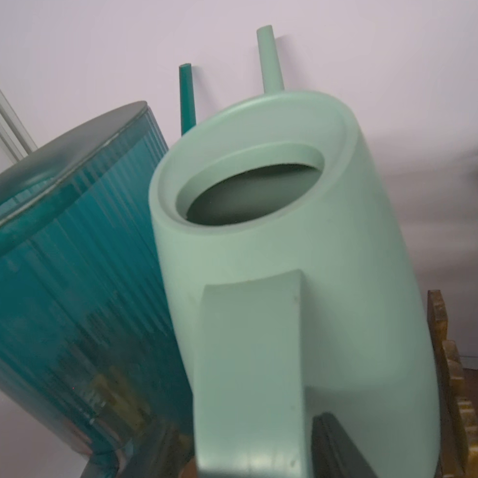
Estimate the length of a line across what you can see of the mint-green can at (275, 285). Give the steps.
Real span ≈ 8.3 cm
Endpoints: (168, 304), (409, 262)
Span in pixels = √((409 − 168)² + (304 − 262)²) = 245 px
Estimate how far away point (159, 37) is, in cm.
33.1
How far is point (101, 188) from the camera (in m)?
0.153
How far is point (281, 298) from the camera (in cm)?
8.7
